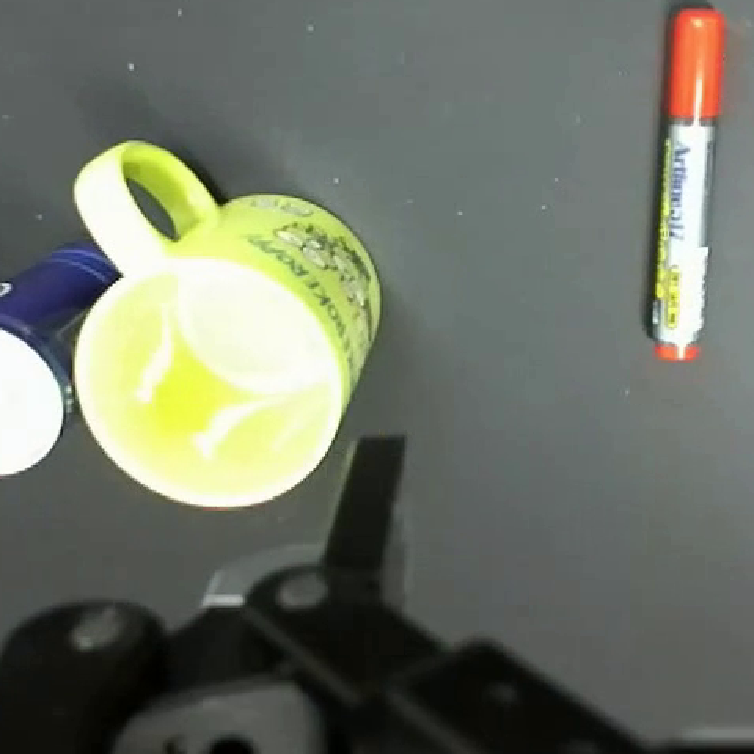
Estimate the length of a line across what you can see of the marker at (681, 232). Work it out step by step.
Physical size ~ 13.5 cm
Opposite edges: (673, 360), (697, 3)
Size in pixels = sqrt((697 - 673)**2 + (360 - 3)**2) = 358 px
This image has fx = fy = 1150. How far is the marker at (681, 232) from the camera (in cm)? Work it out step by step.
Distance from the camera = focal length * physical size / size in pixels = 1150 * 13.5 / 358 = 43.4 cm
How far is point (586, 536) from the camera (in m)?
0.50
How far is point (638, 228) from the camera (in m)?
0.45
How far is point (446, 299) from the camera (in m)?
0.46
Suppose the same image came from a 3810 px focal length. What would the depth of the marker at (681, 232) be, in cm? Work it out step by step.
Distance from the camera = focal length * physical size / size in pixels = 3810 * 13.5 / 358 = 143.7 cm
